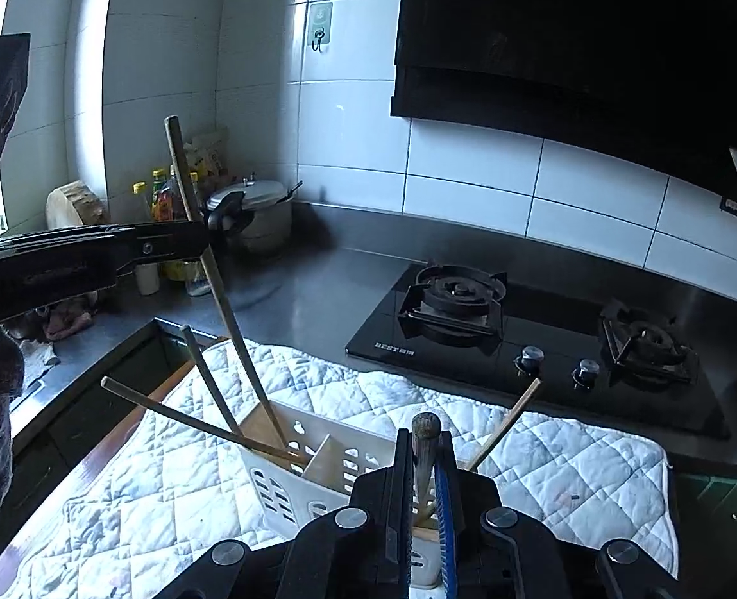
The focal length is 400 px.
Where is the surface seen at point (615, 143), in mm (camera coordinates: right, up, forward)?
(526, 365, 700)

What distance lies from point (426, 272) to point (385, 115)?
0.437 metres

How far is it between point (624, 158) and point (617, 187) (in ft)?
0.350

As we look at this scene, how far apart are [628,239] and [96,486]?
1169 mm

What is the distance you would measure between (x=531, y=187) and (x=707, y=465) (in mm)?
732

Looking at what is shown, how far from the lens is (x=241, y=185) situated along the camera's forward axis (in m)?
0.998

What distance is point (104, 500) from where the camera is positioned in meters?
0.364

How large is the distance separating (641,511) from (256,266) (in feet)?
3.174

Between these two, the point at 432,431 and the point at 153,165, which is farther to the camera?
the point at 153,165

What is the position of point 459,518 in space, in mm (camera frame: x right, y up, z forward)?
(19, -48, 75)

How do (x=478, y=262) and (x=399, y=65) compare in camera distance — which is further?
(x=478, y=262)

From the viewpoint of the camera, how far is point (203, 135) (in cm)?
106.8

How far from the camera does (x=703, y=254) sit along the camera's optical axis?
743 mm

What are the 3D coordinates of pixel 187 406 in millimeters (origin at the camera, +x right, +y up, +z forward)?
(-268, -147, 520)

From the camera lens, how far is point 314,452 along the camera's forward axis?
0.343m

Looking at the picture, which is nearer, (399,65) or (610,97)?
(610,97)

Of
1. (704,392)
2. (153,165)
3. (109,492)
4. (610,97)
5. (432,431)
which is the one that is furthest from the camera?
(153,165)

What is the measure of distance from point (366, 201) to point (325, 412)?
701 mm

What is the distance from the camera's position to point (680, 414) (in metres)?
0.525

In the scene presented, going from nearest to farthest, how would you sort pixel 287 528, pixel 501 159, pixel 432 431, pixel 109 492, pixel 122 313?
pixel 432 431 → pixel 287 528 → pixel 109 492 → pixel 122 313 → pixel 501 159

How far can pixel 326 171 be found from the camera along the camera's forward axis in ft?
3.555

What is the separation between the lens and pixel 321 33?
35.59 inches

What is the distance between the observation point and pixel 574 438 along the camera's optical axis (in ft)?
1.535
